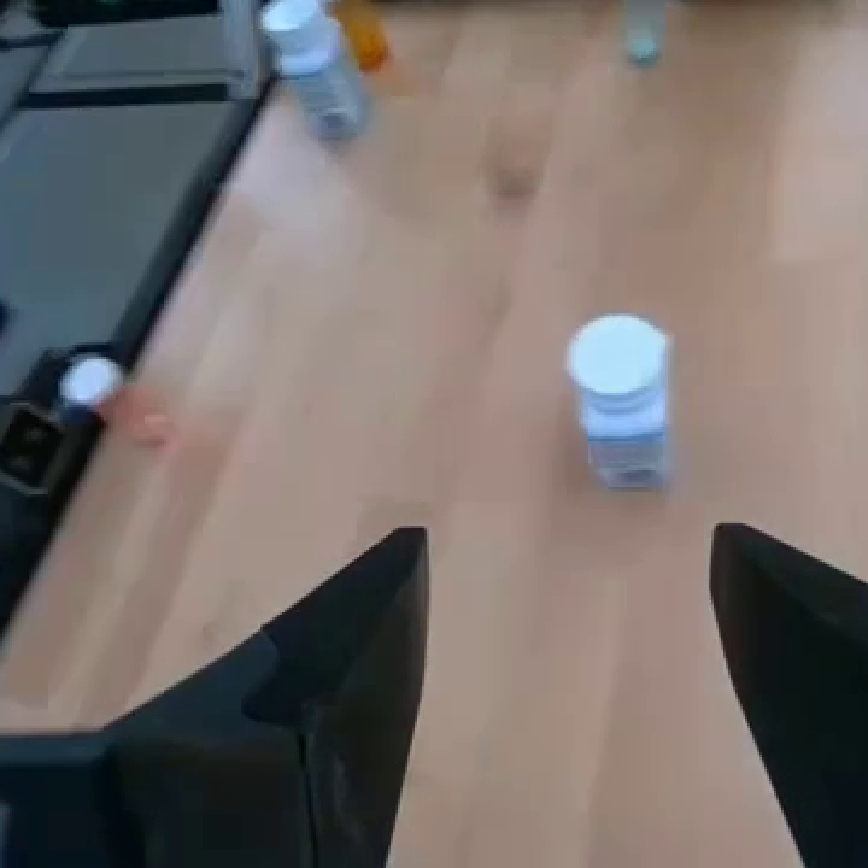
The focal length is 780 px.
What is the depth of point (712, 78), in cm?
50.0
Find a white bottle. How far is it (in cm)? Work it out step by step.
Pixel: (620, 348)
Opposite edges: (579, 402), (666, 402)
Size in the image = 666 - 579 = 87 px
Real size: about 3.6 cm
Depth = focal length * real size / size in the image = 780 * 3.6 / 87 = 32.3 cm
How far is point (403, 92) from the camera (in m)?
0.56
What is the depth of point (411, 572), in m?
0.09
